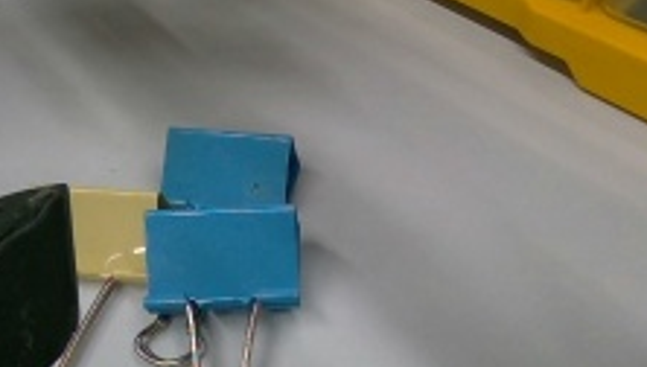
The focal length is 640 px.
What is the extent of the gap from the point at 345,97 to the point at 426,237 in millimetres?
72

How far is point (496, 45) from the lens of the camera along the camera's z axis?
25.5 cm

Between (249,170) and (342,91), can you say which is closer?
(249,170)

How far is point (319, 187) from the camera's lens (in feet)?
0.692

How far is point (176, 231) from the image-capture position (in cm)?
17.2

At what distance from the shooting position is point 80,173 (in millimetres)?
225

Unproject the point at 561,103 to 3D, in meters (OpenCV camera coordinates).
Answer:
(0.086, -0.029, 0.228)

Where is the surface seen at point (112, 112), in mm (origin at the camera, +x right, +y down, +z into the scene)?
(-83, -28, 247)

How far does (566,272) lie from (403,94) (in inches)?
3.61

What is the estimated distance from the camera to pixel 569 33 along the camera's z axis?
0.224 meters

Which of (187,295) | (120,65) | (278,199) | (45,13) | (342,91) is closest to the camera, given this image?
(187,295)

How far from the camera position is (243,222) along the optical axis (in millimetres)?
173

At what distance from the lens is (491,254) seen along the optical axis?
0.187m

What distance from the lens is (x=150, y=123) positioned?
0.241 metres

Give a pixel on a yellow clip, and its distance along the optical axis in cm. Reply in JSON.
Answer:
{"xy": [109, 234], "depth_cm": 18.5}

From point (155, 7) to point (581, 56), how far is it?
19.1 centimetres

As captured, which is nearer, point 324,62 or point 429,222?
point 429,222

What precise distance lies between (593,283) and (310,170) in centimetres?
9.4
